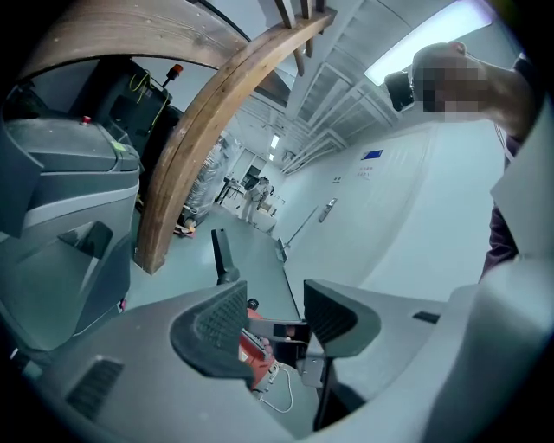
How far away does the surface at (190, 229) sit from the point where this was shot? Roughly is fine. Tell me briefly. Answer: Looks like 1.1 m.
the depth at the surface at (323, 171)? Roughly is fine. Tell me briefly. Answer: Approximately 2.4 m.
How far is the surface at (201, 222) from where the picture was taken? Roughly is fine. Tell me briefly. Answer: 1.6 m from the camera.
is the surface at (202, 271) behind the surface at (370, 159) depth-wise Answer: No.
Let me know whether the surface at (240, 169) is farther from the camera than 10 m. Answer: No.
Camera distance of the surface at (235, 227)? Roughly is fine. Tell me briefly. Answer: About 2.2 m from the camera.
